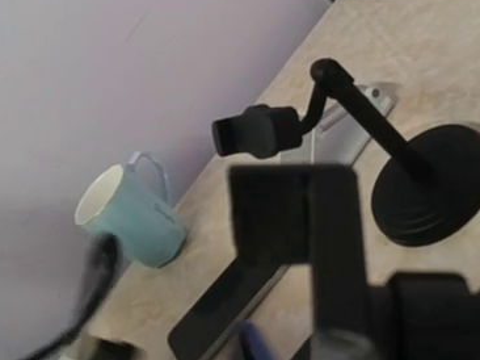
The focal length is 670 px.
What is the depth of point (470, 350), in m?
0.098
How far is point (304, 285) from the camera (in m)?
0.572
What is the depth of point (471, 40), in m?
0.637
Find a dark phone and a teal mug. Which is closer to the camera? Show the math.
Dark phone: at (234, 294), depth ≈ 61.9 cm
Teal mug: at (121, 205), depth ≈ 70.4 cm
Depths: 61.9 < 70.4
Answer: dark phone
